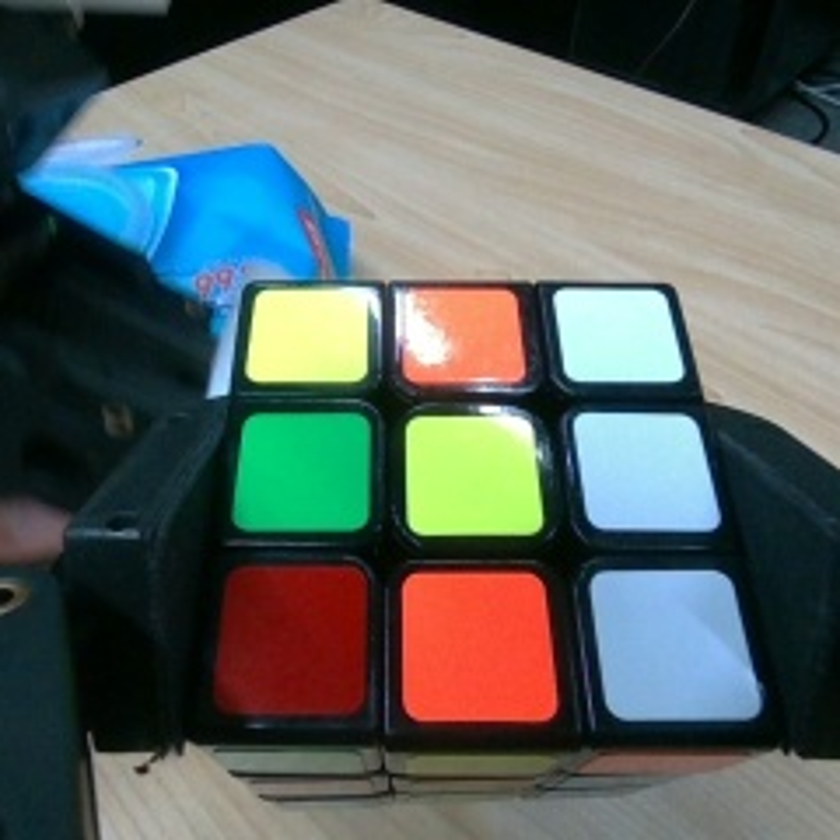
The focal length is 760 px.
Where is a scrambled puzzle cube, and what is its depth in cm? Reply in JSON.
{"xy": [463, 509], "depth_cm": 7.9}
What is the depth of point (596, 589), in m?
0.074
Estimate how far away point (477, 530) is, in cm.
7.7
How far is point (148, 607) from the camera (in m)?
0.067
